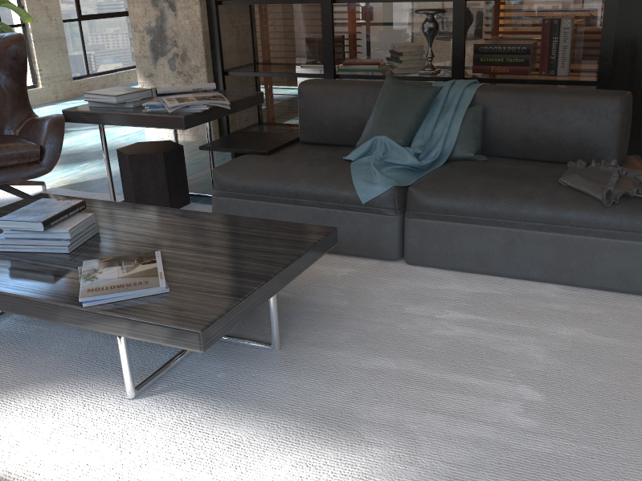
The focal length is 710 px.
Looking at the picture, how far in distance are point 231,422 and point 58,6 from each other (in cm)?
705

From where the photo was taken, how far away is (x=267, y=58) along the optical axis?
19.7 ft

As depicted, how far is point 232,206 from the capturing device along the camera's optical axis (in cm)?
345

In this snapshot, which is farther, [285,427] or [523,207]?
[523,207]

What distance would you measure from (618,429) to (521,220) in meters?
1.08

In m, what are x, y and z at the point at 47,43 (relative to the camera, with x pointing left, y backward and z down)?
(2.93, -7.80, -2.10)

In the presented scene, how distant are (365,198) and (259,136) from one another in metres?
1.06

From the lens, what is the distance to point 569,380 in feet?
7.18

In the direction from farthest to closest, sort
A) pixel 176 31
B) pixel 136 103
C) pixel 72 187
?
1. pixel 176 31
2. pixel 72 187
3. pixel 136 103

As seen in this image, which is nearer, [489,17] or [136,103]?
[136,103]

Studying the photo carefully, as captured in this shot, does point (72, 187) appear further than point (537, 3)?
No

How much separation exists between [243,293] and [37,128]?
233 centimetres

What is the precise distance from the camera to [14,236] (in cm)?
262

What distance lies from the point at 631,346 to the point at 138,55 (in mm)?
4545

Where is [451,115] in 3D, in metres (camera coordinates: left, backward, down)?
(-0.61, -3.31, -0.58)

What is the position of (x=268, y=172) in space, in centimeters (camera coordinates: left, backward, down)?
(24, -337, -32)

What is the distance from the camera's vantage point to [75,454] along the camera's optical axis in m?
1.97

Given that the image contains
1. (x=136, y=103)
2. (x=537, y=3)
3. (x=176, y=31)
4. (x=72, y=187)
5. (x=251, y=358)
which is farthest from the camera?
(x=176, y=31)

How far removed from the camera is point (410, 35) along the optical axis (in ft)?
17.8

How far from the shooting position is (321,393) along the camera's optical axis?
2194 mm

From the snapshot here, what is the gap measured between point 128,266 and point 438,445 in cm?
115

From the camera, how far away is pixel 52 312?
86.2 inches

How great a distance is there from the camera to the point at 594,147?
3.13 meters
